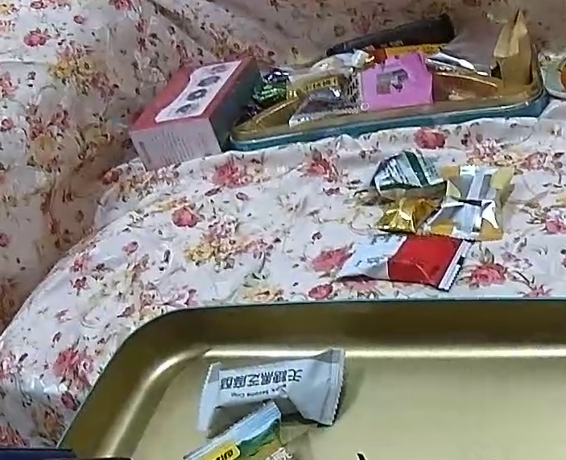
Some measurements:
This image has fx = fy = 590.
Operator: Of the two, the surface at (196, 107) and the surface at (261, 453), which one is farther back?
Robot: surface at (196, 107)
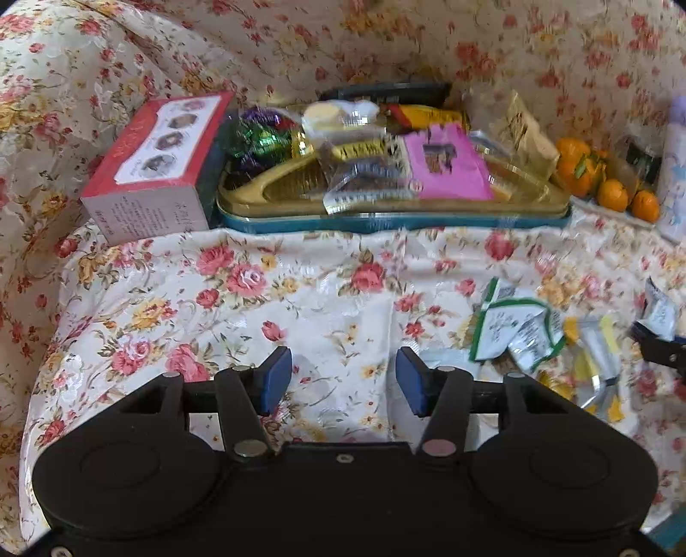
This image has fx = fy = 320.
Operator: Of the two, the surface at (560, 321) and the surface at (304, 113), which one is farther back?
Robot: surface at (304, 113)
